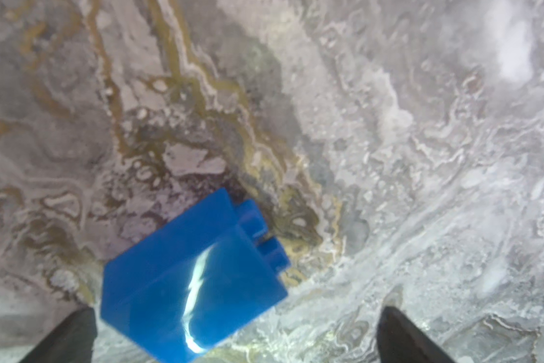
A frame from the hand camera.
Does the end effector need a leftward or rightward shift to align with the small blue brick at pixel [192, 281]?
left
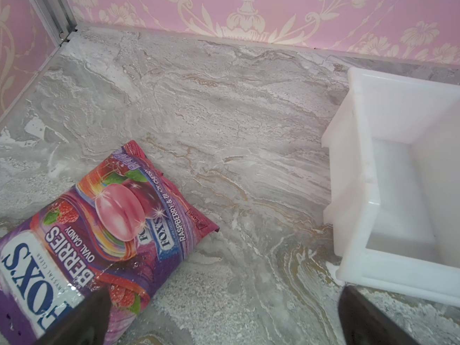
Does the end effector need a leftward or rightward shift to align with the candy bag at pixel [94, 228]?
left
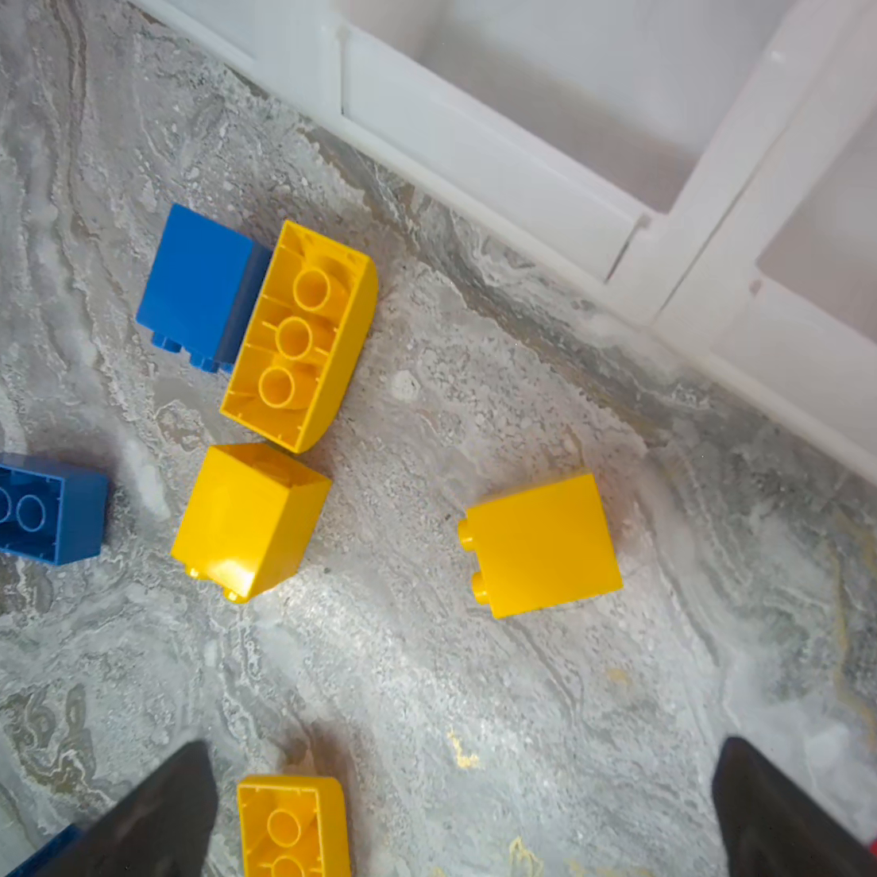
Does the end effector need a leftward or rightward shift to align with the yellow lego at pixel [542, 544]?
right
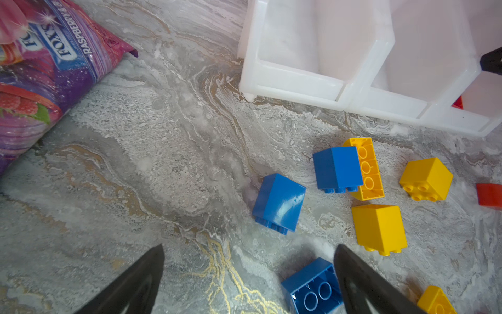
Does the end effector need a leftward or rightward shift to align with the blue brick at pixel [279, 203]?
right
